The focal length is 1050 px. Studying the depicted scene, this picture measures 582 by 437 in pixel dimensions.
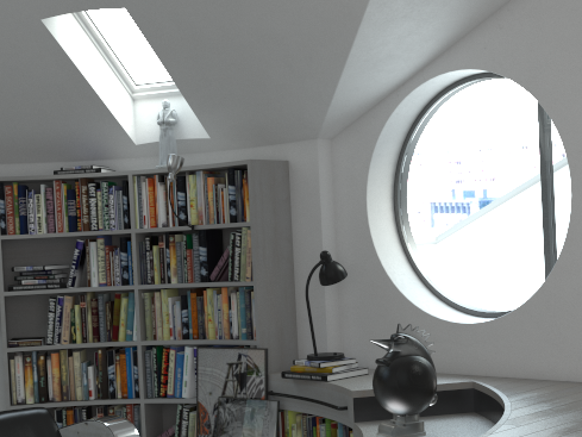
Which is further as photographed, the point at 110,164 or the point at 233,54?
the point at 110,164

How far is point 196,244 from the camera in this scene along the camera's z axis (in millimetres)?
7029

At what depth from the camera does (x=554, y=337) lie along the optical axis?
5662 mm

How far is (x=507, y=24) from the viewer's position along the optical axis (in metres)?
5.86

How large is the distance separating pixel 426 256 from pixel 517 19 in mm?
20811

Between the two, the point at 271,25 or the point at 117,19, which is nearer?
the point at 271,25

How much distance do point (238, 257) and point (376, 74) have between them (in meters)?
1.52

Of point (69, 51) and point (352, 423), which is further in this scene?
point (69, 51)

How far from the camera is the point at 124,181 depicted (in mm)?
7217

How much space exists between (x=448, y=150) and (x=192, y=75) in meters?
30.5

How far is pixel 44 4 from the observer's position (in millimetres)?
6307

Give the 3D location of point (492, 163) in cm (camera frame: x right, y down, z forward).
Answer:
(694, -188, 3629)

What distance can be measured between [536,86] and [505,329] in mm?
1356

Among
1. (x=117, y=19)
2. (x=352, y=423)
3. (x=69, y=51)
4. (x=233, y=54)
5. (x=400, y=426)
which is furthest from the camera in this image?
(x=117, y=19)

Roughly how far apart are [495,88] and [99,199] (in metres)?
30.6

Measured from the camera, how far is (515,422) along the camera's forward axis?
176 inches

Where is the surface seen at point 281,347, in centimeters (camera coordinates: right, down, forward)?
(-6, 83, 681)

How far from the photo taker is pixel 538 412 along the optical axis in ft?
15.3

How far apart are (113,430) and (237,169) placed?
7.11 ft

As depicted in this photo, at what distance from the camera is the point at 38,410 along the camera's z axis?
560 centimetres

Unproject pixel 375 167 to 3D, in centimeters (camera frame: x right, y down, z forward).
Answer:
(53, -32, 665)

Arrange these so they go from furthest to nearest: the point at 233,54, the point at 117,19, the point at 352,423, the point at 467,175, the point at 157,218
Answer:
1. the point at 467,175
2. the point at 117,19
3. the point at 157,218
4. the point at 233,54
5. the point at 352,423

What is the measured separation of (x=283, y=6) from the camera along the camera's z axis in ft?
18.5
